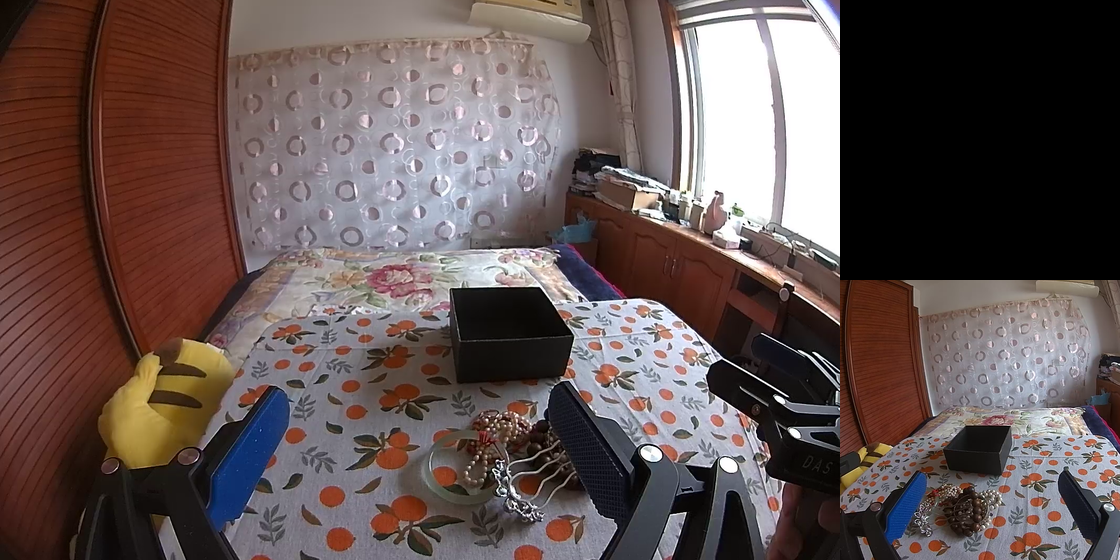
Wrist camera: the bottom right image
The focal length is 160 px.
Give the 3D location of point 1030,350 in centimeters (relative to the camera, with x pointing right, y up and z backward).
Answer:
(65.1, 91.2, -192.1)

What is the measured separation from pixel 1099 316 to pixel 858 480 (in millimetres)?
2790

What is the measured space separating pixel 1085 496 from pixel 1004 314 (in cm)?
229.4

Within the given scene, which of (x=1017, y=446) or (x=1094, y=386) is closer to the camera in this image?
(x=1017, y=446)

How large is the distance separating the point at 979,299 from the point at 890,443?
6.946ft

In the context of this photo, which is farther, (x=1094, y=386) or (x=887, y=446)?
(x=1094, y=386)

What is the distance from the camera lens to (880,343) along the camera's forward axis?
922mm

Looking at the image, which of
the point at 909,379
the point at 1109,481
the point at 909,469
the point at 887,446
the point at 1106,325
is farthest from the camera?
the point at 1106,325

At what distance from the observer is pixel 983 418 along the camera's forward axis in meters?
1.410

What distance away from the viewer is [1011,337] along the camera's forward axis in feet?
6.292

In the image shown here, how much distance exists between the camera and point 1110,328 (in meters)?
1.440

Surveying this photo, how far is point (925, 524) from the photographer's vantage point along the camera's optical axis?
0.219 m

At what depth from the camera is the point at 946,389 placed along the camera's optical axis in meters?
2.397

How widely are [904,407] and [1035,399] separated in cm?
165.5

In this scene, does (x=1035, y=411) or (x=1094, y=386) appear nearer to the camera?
(x=1035, y=411)

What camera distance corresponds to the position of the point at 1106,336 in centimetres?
151.6

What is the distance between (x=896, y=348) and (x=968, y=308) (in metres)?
1.372

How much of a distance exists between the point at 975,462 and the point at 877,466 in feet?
1.042

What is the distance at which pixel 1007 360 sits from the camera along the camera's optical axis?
6.713 ft

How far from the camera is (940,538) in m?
0.193

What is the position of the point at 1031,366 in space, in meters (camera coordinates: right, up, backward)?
(0.677, 0.721, -1.992)

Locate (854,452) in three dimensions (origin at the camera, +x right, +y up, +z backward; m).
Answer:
(-0.140, -0.033, -0.136)

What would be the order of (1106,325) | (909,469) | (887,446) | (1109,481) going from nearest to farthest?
(1109,481)
(909,469)
(887,446)
(1106,325)
